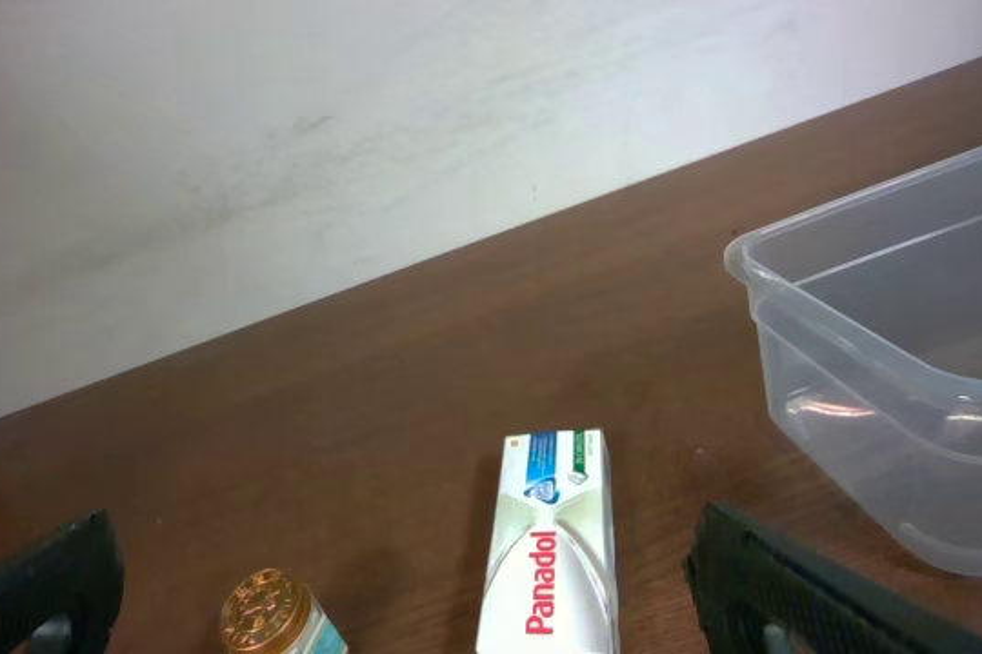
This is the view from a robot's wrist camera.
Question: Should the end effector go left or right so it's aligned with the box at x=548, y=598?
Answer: right

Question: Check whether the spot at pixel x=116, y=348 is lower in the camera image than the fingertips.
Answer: no

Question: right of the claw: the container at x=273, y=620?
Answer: no

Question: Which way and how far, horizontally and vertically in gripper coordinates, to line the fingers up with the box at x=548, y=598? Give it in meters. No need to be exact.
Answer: 0.06 m to the right, then 0.13 m down

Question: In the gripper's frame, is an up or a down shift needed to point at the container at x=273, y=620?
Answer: down

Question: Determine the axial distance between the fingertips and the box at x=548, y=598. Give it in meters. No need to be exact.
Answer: 0.09 m

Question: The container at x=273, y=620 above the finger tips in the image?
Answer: no

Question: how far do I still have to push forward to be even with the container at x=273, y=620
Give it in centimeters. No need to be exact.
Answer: 8 cm

